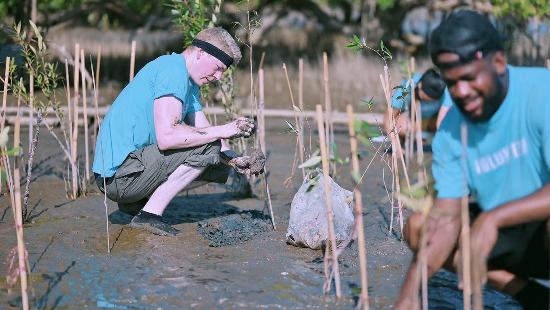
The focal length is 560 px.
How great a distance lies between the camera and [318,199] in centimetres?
336

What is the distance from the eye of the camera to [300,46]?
13.1 meters

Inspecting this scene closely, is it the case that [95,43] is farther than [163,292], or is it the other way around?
[95,43]

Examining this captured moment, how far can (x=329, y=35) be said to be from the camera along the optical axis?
42.4ft

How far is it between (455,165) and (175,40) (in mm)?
10814

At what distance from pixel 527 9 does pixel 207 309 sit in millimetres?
8313

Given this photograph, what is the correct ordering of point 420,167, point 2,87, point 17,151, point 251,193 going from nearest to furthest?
point 17,151 → point 420,167 → point 251,193 → point 2,87

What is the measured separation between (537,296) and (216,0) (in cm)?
300

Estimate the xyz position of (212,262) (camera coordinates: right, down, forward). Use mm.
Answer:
(-351, 604, 3135)

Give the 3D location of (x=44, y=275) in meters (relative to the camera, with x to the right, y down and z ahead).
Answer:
(-1.20, 0.63, 2.92)

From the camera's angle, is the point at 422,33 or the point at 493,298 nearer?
the point at 493,298

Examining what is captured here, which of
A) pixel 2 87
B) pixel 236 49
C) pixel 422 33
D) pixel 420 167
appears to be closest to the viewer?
pixel 420 167

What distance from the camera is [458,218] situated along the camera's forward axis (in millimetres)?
2135

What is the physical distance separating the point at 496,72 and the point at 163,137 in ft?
6.42

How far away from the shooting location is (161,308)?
2574mm

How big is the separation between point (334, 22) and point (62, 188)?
27.5ft

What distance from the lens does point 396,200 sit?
4398 mm

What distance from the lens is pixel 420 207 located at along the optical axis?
6.30ft

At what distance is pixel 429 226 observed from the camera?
2143 mm

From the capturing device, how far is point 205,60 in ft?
11.2

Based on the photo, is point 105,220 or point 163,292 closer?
point 163,292

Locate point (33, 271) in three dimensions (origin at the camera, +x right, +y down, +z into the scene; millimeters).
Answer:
(-1280, 618, 2957)

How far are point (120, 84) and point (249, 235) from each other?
8.13 m
